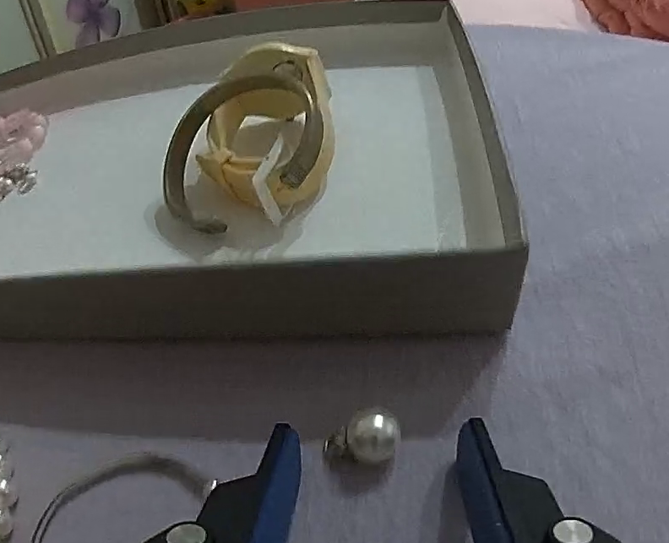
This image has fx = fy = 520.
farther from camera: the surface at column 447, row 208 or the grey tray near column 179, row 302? the surface at column 447, row 208
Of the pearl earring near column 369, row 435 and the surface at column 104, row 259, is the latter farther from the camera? yes
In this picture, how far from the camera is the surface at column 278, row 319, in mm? 148 mm
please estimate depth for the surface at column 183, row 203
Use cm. 19.8 cm
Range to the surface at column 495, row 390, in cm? 13.6 cm
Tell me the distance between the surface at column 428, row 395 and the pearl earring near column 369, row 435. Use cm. 2.2 cm
